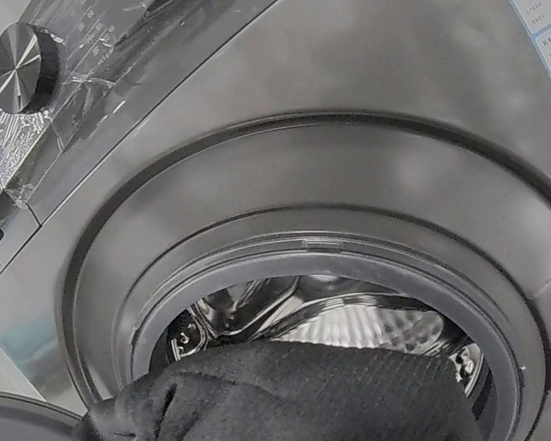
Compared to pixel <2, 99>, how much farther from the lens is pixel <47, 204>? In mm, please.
40
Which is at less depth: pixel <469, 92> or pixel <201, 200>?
pixel <469, 92>
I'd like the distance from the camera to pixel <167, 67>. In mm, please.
169
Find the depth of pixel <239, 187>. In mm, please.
199
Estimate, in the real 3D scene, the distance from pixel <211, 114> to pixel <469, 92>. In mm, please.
126
